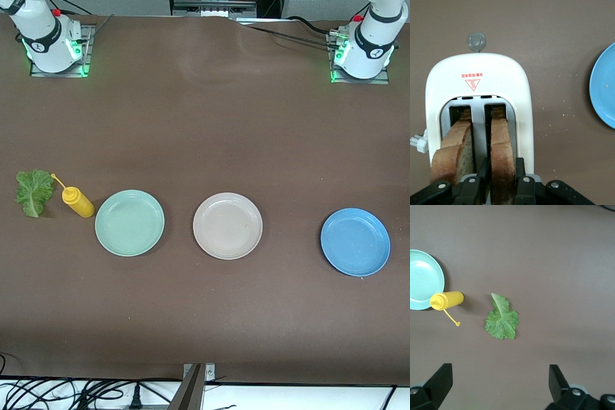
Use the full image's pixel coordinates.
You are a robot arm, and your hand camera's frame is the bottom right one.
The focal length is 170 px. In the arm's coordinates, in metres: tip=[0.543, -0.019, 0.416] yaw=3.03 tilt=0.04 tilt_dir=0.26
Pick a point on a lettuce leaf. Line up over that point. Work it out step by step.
Lettuce leaf: at (501, 318)
Going straight down, the gripper lands at: (512, 310)
Error right in the image ≈ -0.038 m
Error up in the image ≈ -0.025 m
Image right, in the arm's axes = (cos(yaw), sin(yaw)) = (cos(3.03), sin(3.03)) = (-0.994, 0.111)
Image up, in the arm's axes = (-sin(yaw), cos(yaw)) = (-0.111, -0.994)
Move = error right × image right + error up × image up = -0.038 × (-0.994, 0.111) + (-0.025) × (-0.111, -0.994) = (0.041, 0.021) m
Target = tip + move = (0.543, -0.019) + (0.041, 0.021) = (0.584, 0.002) m
Distance to move = √(0.041² + 0.021²) = 0.046 m
Lined up before the move (within 0.02 m)? 0.046 ≥ 0.02, so no
